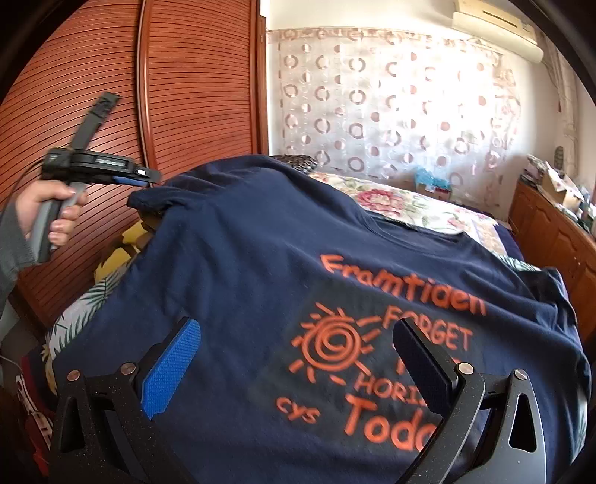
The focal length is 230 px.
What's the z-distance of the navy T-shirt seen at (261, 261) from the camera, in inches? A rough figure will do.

12

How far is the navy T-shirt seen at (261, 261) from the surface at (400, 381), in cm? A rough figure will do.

22

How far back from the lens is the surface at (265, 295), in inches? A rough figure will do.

11

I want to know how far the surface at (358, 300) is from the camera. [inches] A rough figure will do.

10

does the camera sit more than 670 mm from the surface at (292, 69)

Yes.

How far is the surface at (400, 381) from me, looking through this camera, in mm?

181

